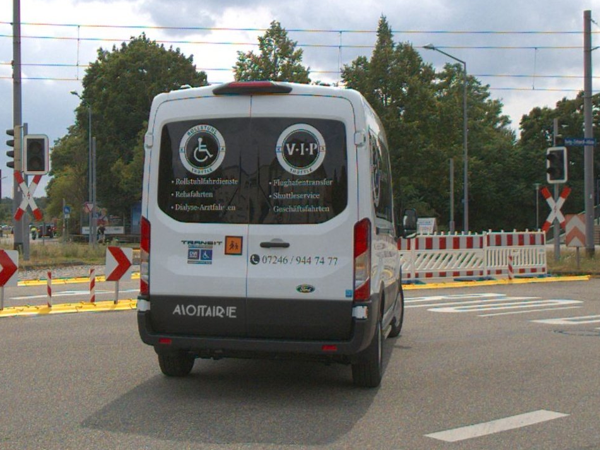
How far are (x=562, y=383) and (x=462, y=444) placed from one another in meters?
2.63

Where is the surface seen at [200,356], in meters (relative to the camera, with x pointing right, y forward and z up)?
(-0.90, 9.15, -1.13)

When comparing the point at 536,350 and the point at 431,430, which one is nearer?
the point at 431,430

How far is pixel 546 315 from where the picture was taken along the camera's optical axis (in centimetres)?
1582

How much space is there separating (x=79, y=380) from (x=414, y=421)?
2981 millimetres

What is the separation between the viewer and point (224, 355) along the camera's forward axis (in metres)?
9.02

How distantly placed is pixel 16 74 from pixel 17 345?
24.7m

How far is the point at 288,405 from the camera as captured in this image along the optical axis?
26.6 ft

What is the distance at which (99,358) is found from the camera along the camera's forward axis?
10073 mm

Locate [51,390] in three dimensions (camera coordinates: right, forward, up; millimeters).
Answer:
(-2052, 8295, -1313)

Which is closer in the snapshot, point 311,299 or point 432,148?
point 311,299

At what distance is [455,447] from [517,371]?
3359mm

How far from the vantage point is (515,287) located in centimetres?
2132

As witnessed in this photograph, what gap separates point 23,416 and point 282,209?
2505 millimetres

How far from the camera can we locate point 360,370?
28.6 ft

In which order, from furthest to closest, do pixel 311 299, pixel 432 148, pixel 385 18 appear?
1. pixel 385 18
2. pixel 432 148
3. pixel 311 299

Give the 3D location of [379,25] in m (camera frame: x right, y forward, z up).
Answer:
(4.56, 59.44, 10.98)

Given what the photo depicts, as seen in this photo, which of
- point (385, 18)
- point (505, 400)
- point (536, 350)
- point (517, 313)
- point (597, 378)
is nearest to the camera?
point (505, 400)

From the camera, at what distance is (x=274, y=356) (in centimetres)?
913

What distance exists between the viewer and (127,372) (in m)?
9.32

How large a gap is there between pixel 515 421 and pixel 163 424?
8.55 ft

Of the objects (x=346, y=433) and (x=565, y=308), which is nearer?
(x=346, y=433)

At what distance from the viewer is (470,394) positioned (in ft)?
28.7
